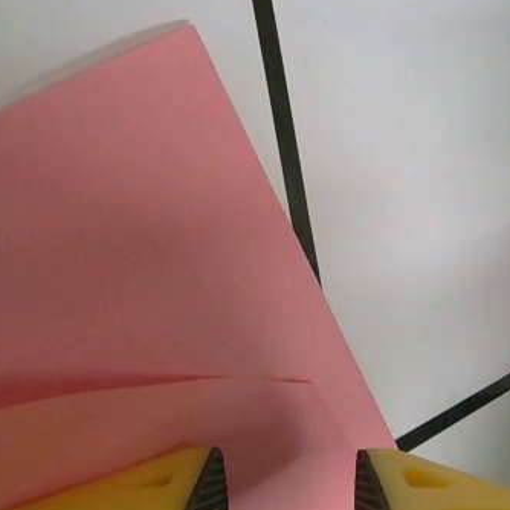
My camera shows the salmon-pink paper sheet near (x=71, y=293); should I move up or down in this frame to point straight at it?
Needs to go up.
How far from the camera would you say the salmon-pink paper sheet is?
Around 0.081 m.
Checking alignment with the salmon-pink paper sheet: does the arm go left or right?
Looks like left.
